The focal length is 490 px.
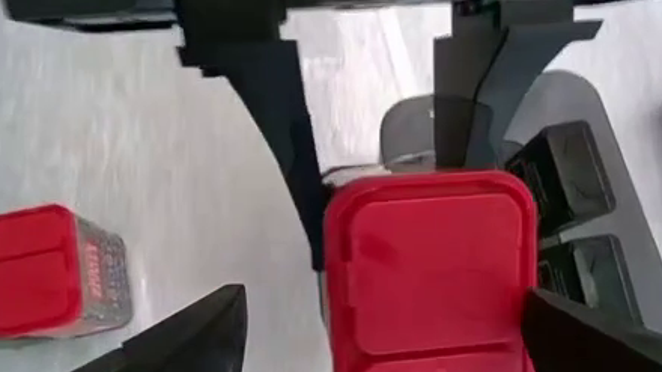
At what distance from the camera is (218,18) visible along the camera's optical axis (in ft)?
0.375

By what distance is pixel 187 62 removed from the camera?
0.378 feet

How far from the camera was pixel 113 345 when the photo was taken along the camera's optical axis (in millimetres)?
322

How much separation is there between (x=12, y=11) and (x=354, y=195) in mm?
81

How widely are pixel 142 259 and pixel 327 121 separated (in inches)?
6.61

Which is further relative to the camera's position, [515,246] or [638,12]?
[638,12]

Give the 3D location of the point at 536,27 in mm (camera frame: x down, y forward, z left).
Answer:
(-41, 129, -54)

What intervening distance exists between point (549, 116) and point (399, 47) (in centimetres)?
14.6

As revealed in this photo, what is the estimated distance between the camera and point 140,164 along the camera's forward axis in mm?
362

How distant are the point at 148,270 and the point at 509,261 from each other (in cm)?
29.3

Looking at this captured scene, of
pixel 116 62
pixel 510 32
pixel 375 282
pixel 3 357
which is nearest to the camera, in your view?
pixel 375 282

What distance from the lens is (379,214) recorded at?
0.098 m

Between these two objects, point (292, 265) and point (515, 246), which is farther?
point (292, 265)

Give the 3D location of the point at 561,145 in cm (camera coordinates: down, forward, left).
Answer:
(-2.3, 27.7, -13.3)

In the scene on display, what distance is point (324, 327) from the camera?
1.081ft

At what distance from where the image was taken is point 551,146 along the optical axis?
0.277 meters

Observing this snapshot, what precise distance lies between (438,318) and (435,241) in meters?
0.017

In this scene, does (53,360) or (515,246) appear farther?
(53,360)

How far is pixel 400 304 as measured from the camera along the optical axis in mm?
99

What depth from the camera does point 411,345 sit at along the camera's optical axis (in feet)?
0.328

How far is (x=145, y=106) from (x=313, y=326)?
0.681ft

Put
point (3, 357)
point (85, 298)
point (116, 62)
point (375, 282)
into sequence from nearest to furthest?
point (375, 282) → point (85, 298) → point (3, 357) → point (116, 62)

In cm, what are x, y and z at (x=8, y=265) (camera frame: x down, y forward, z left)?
(4.2, 25.3, 16.7)
